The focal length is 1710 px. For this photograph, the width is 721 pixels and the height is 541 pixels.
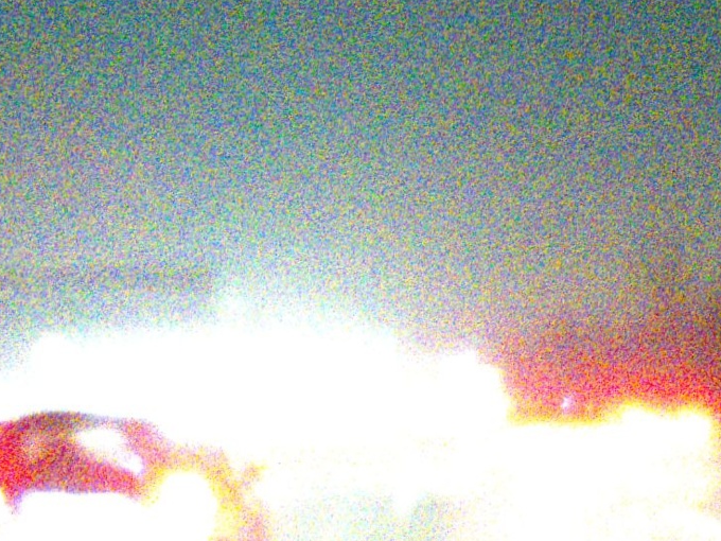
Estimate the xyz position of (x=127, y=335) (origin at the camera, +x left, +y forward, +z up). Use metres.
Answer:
(6.53, 49.10, -1.79)

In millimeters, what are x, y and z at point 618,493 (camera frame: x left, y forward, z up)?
(-3027, 19881, -2502)

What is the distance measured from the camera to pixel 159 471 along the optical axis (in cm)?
888

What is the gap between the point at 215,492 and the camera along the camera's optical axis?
8.83m

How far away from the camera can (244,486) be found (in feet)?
29.0

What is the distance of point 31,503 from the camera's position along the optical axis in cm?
872

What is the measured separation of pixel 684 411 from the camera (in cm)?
3716

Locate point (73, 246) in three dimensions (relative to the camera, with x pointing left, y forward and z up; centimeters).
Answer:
(797, 4893, 59)

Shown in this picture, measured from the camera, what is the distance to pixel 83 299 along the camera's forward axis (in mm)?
48921

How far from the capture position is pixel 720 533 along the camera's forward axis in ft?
64.9

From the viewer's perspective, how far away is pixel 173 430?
9226 millimetres

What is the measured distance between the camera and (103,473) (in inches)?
348
